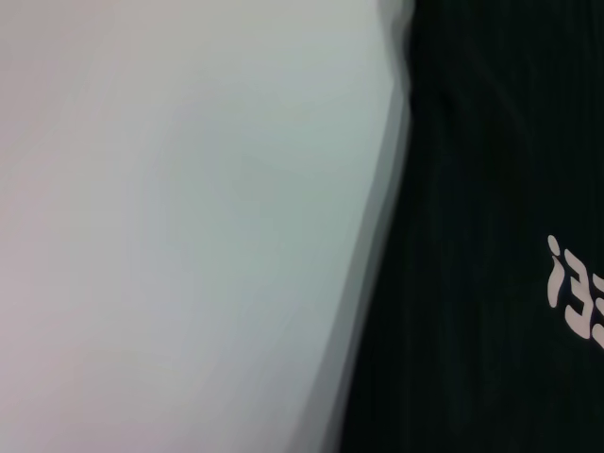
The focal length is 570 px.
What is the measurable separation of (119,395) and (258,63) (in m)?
0.128

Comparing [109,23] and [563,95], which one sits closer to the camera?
[109,23]

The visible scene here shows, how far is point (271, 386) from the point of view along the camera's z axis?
18.2 centimetres

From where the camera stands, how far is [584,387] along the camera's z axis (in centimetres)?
33.9

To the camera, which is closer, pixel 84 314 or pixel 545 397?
pixel 84 314

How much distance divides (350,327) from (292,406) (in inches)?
1.63

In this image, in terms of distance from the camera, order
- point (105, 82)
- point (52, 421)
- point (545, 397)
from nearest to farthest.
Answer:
1. point (52, 421)
2. point (105, 82)
3. point (545, 397)

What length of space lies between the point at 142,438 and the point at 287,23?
165 millimetres

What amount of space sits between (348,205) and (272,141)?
0.043 meters

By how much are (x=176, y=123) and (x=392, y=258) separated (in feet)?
0.352

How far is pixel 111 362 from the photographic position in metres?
0.148

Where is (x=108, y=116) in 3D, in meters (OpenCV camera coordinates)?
(-0.054, -0.033, 0.165)

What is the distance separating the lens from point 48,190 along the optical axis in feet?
0.485

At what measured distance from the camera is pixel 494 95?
319 mm

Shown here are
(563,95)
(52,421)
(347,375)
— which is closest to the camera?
(52,421)

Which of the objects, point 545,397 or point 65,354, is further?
point 545,397

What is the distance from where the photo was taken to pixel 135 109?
0.566 feet

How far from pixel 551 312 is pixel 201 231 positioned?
236 mm

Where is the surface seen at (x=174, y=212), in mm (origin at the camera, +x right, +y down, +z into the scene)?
(-37, -5, 173)

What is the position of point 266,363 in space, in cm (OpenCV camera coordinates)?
(-0.9, 4.3, 18.3)

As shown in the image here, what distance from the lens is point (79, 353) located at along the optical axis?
14.3 centimetres

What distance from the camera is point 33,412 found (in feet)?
0.435

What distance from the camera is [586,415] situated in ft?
1.089
